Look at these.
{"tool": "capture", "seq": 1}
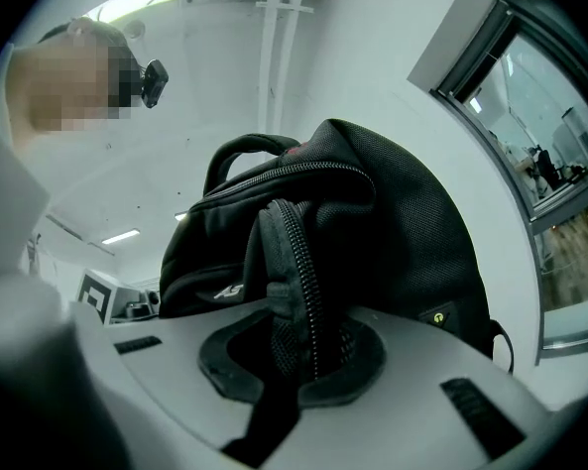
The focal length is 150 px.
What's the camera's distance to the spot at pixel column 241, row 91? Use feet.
4.4 feet
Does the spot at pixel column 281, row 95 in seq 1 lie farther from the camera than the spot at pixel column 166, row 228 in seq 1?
No
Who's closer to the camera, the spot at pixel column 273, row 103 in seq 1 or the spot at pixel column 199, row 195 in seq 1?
The spot at pixel column 273, row 103 in seq 1
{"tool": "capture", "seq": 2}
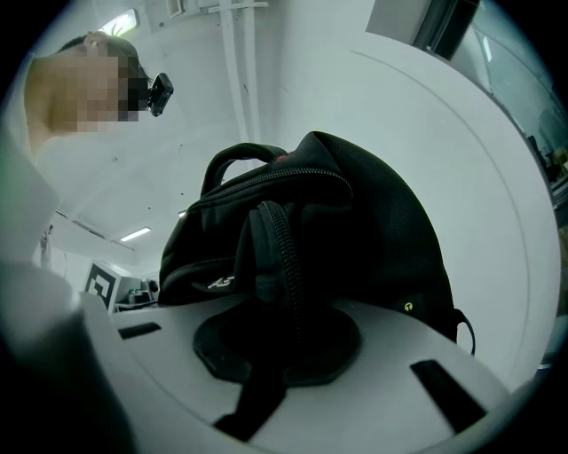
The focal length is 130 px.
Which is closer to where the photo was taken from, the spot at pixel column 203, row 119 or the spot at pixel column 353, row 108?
The spot at pixel column 353, row 108
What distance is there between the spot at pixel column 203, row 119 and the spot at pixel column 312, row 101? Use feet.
5.6 feet
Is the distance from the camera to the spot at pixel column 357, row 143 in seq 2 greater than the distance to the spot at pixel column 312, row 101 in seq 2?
No
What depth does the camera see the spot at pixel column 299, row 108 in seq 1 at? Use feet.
4.6 feet
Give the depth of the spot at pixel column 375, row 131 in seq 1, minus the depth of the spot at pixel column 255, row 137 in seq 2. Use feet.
-2.7 feet
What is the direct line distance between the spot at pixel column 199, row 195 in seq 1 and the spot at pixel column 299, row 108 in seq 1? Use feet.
8.8 feet
